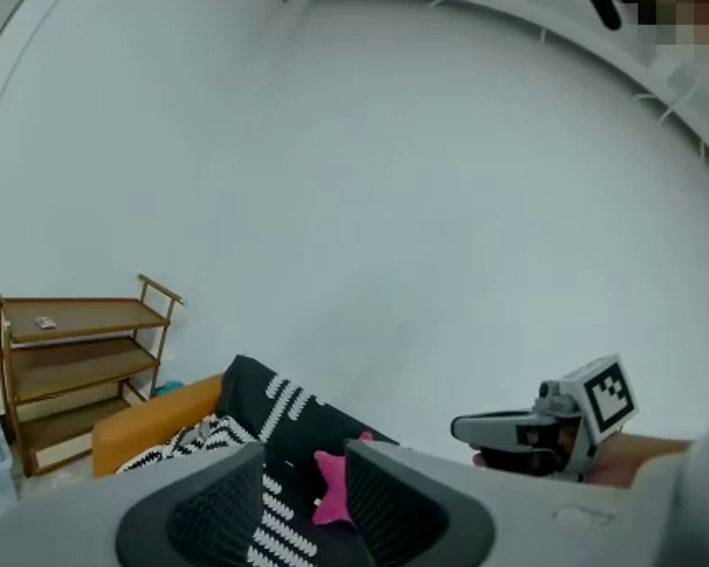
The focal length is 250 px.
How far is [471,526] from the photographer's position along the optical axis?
1.67 inches

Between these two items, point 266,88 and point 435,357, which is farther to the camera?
point 266,88

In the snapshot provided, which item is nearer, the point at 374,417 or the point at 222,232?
the point at 374,417

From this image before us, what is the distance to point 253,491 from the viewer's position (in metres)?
0.08

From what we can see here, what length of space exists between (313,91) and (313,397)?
1416mm

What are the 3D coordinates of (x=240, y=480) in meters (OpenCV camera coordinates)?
(-0.042, 0.076, 0.072)

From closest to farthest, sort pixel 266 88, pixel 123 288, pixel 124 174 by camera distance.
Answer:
1. pixel 124 174
2. pixel 123 288
3. pixel 266 88

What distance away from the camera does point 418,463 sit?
0.08 m

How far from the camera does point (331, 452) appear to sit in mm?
835

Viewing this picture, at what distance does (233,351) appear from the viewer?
1.01m

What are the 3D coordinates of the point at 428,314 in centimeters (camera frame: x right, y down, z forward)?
(27.7, 11.2, 92.4)

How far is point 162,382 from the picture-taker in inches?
38.95

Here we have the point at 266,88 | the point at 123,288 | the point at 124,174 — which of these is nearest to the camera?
the point at 124,174

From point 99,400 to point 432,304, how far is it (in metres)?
1.66

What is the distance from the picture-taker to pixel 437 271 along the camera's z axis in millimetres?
937

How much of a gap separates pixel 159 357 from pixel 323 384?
2.552 ft

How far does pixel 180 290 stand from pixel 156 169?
594mm

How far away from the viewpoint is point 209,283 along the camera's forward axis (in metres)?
1.07

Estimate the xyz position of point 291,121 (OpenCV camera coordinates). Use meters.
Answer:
(-0.272, -0.777, 1.084)

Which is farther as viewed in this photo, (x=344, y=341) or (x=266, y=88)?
(x=266, y=88)

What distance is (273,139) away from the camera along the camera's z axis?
1.09m

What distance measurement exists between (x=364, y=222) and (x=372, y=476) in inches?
38.05

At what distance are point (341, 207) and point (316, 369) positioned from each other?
665mm
